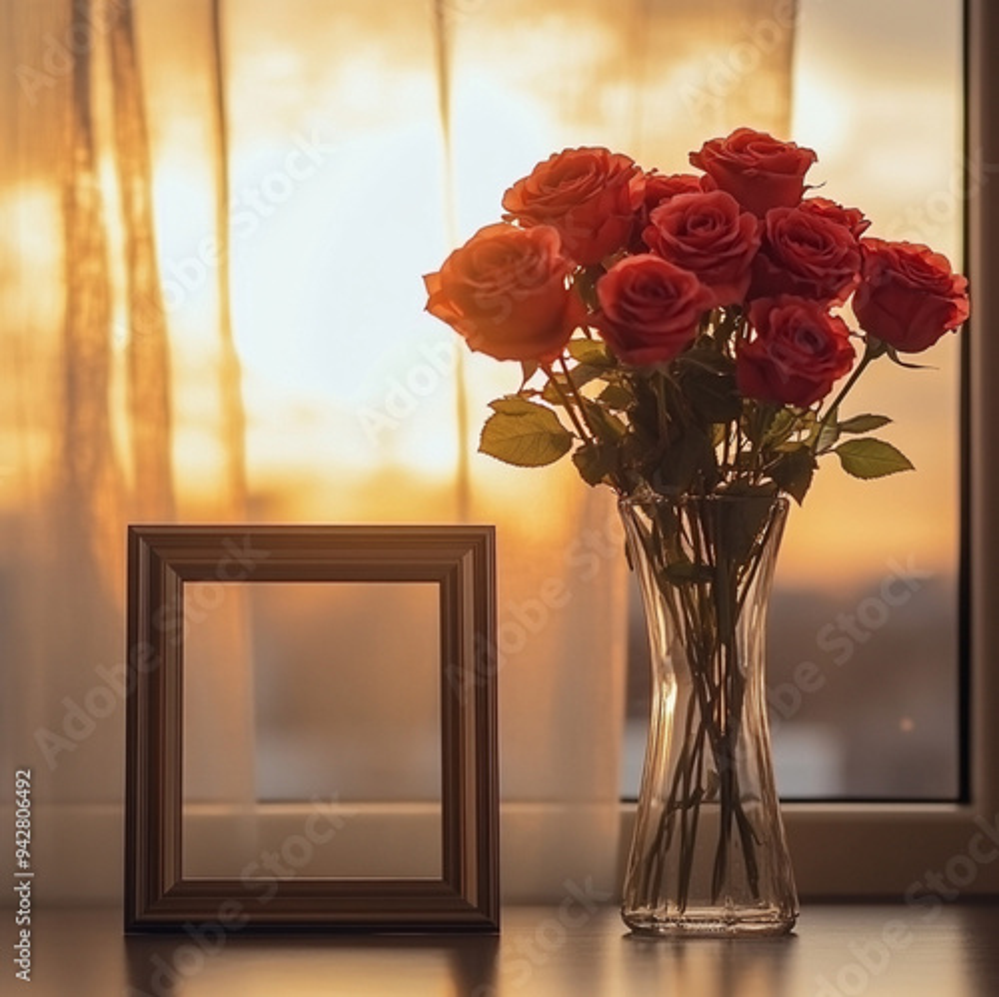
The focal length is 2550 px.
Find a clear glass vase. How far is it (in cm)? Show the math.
Position in the image: (708, 722)
Endpoints: (704, 498), (712, 934)
Apparent size = √((712 − 704)² + (934 − 498)²) = 436 px
Real size ≈ 23.8 cm
Distance from the camera = focal length × real size / apparent size = 2550 × 23.8 / 436 = 139.2 cm
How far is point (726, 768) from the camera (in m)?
1.392
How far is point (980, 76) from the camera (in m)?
1.695
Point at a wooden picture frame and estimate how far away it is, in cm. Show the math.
Position in the image: (456, 722)
Endpoints: (296, 526), (324, 930)
Apparent size = √((324 − 296)² + (930 − 526)²) = 405 px
Real size ≈ 23.1 cm
Distance from the camera = focal length × real size / apparent size = 2550 × 23.1 / 405 = 145.4 cm
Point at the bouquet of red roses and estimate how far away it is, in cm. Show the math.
Position in the image: (690, 320)
Endpoints: (430, 304), (954, 328)
Apparent size = √((954 − 430)² + (328 − 304)²) = 525 px
Real size ≈ 28.3 cm
Distance from the camera = focal length × real size / apparent size = 2550 × 28.3 / 525 = 137.5 cm
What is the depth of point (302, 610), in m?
1.598
